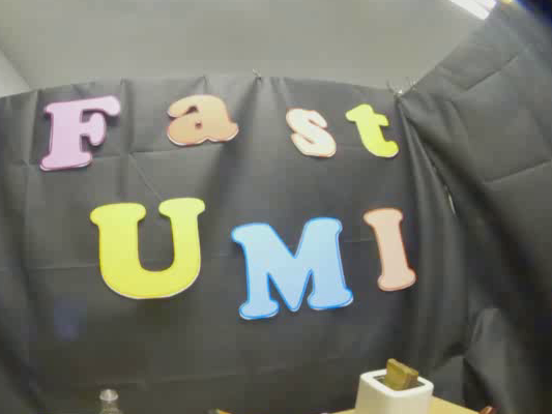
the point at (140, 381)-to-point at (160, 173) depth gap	0.283m
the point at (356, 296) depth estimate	1.062m
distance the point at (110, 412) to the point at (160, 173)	0.839m
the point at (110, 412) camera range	0.532m
